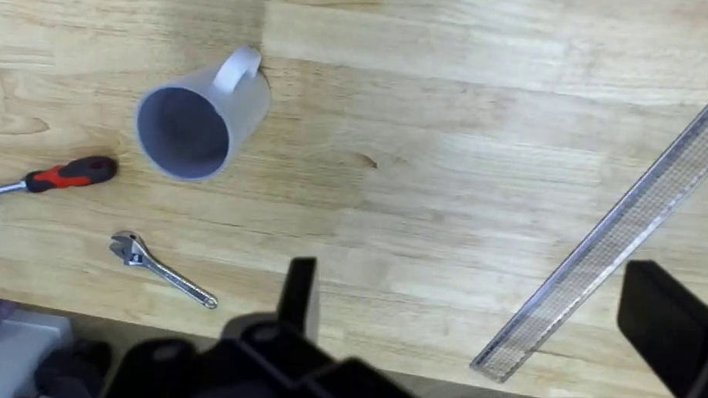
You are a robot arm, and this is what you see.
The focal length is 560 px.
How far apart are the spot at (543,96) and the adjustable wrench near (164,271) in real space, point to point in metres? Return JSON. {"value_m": 0.478}
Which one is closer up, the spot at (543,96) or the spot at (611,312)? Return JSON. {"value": "spot at (543,96)"}
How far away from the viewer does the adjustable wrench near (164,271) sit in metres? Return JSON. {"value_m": 0.692}
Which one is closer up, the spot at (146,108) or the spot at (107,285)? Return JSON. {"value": "spot at (146,108)"}
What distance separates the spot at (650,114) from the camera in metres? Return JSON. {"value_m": 0.509}
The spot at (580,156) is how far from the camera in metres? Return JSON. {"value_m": 0.539}
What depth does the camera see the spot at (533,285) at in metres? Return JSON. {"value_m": 0.611}
